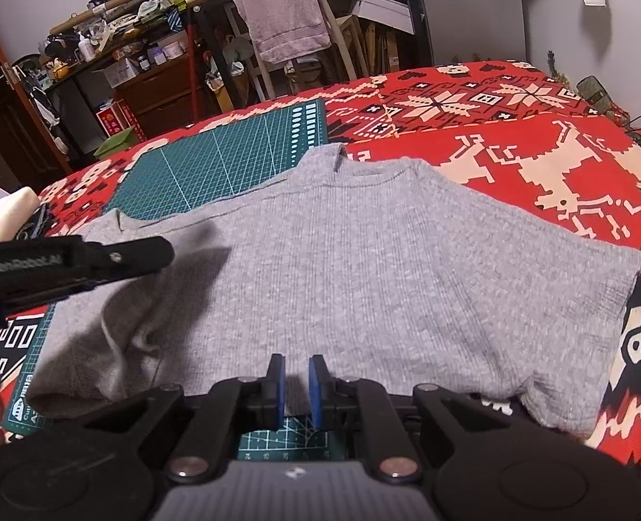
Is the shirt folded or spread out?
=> The shirt is spread out, with some wrinkles and its edges bunched up.
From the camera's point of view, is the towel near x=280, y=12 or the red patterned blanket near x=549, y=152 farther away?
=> The towel.
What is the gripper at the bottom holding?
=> The gripper at the bottom doesn't appear to be holding anything between its jaws.
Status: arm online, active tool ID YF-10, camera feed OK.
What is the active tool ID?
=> YF-10
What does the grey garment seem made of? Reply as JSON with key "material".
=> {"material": "ribbed knit fabric"}
